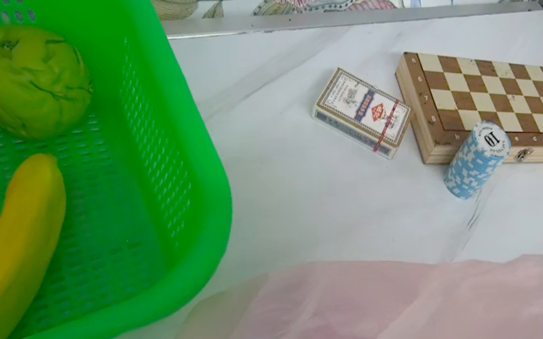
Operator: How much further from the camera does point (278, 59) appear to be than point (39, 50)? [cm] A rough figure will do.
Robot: approx. 12 centimeters
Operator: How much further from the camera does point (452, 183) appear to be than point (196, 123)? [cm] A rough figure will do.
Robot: approx. 11 centimeters
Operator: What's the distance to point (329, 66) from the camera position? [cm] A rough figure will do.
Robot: approx. 47 centimeters
